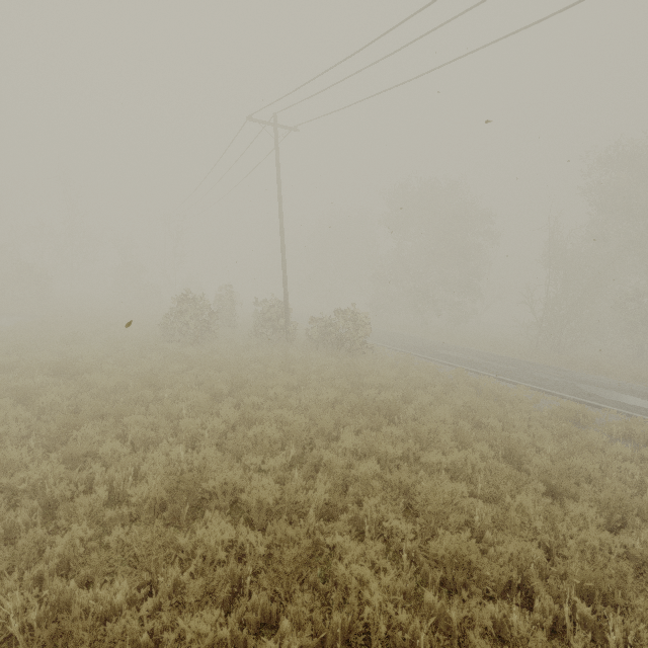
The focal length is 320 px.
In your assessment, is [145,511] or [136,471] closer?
[145,511]

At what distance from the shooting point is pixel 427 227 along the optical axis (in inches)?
1344

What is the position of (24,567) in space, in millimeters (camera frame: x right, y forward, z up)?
(-3618, 3918, -2945)

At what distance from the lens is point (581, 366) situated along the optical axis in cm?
2081

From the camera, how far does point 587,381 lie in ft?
52.4

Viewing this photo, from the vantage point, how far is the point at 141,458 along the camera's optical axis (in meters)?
6.01

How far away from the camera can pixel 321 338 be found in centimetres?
1911

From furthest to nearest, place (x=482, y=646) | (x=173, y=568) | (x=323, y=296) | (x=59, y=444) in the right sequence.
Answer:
(x=323, y=296)
(x=59, y=444)
(x=173, y=568)
(x=482, y=646)

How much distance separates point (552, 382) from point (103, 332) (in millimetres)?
21871

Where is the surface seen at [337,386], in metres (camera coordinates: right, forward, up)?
(0.46, 10.97, -2.11)

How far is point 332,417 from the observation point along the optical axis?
884cm

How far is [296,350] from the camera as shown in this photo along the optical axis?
16234 mm

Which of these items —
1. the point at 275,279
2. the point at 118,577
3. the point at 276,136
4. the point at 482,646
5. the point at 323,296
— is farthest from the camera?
the point at 275,279

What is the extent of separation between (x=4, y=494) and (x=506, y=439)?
33.7 ft

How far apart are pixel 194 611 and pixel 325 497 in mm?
2273

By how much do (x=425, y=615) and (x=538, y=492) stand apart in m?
4.13

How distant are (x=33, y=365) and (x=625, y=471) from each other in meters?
15.7

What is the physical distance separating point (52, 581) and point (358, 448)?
17.4 feet

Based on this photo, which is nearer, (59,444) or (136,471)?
(136,471)

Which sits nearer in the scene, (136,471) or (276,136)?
(136,471)

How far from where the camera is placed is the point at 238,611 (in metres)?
3.64

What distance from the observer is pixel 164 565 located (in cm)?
400
